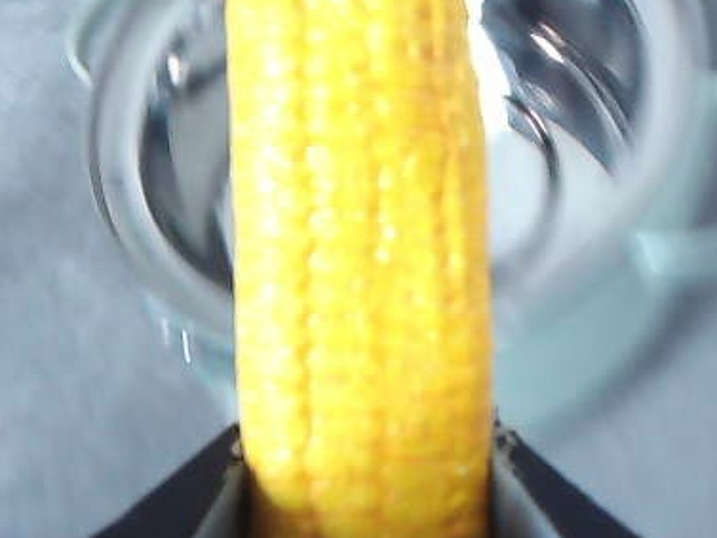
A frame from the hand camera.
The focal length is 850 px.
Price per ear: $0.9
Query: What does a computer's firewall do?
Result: It blocks unwanted network traffic.
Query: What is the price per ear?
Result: $0.9 per ear
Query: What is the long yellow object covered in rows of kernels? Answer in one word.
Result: Corn
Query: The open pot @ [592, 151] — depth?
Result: About 40.6 centimeters
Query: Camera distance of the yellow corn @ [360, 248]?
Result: About 10.5 centimeters
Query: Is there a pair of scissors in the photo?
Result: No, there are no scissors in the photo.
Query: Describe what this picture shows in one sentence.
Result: A gripper holds a yellow ear of corn above a shiny, round open pot on a grey surface.
